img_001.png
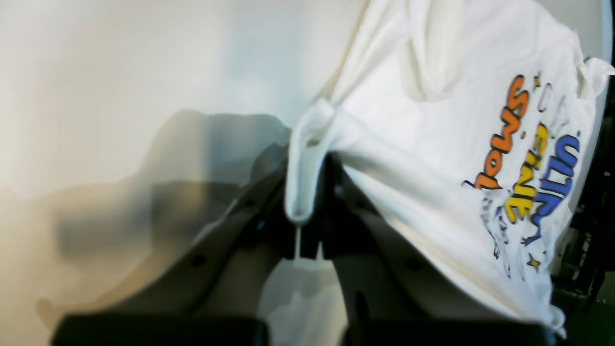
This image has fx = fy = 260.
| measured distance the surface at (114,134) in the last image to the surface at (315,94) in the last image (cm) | 8.8 |
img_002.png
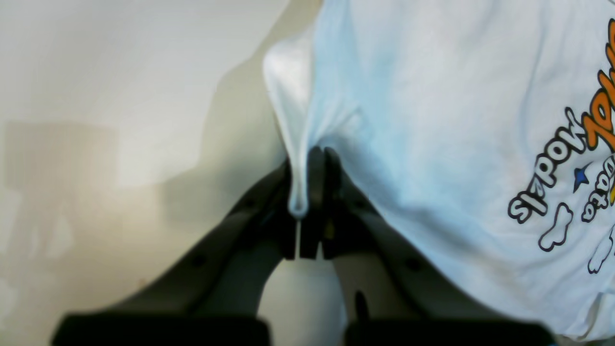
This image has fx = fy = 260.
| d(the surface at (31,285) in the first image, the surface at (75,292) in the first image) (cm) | 1.4 |
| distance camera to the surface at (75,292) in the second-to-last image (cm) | 10.2 |
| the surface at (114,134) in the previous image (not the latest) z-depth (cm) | 9.9 |
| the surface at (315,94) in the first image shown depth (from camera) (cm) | 13.3 |
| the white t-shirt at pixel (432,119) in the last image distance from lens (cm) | 14.8 |
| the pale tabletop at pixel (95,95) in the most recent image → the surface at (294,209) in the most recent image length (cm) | 11.3 |
